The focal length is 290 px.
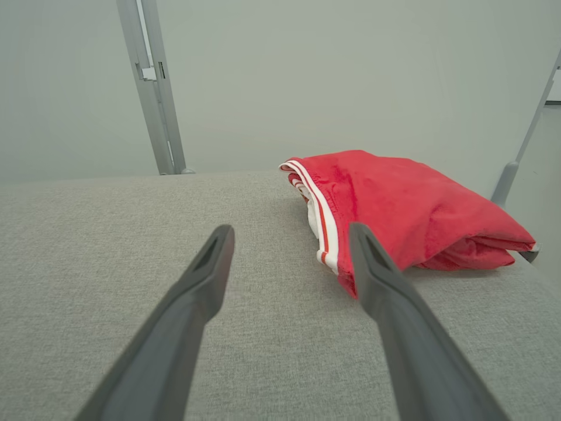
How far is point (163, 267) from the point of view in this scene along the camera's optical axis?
26.2 centimetres

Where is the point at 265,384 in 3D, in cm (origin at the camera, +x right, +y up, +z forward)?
(-1.0, -11.2, 18.5)

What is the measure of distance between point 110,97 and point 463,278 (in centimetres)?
69.8

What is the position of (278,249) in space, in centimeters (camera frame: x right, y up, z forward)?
(-0.2, -3.9, 28.6)

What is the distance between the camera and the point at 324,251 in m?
0.226

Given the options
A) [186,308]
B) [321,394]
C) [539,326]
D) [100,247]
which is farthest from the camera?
[100,247]

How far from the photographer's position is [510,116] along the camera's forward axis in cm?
76.7

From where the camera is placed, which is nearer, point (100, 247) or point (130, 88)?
point (100, 247)

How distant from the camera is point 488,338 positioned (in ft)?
0.711

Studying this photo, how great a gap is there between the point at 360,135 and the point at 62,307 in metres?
0.681

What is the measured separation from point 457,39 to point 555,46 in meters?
0.280

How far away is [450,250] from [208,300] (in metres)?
0.244

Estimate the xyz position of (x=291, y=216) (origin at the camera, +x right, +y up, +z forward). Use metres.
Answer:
(0.013, -0.007, 0.335)

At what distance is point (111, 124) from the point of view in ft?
2.071

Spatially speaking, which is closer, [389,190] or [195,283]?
[195,283]

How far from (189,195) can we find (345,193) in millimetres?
204

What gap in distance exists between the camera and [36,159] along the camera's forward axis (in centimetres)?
65.3

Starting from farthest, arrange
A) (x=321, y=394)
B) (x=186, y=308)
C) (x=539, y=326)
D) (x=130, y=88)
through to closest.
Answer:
(x=130, y=88), (x=539, y=326), (x=321, y=394), (x=186, y=308)

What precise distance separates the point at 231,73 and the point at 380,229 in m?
0.517

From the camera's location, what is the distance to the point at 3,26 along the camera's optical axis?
50.4 cm

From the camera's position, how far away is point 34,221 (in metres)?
0.321

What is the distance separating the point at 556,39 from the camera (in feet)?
2.155

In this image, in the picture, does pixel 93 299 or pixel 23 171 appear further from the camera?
pixel 23 171
